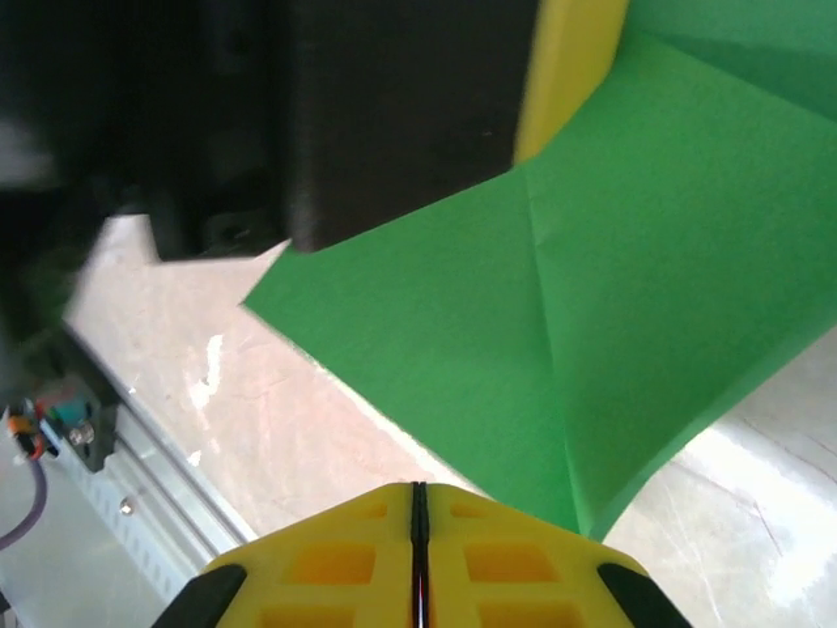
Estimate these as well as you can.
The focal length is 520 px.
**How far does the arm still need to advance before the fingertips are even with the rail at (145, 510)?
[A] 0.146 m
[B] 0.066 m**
A

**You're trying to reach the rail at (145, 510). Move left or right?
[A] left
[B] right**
A

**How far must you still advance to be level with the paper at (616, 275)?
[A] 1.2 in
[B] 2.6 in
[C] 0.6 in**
A

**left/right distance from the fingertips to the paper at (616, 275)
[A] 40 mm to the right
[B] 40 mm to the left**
A

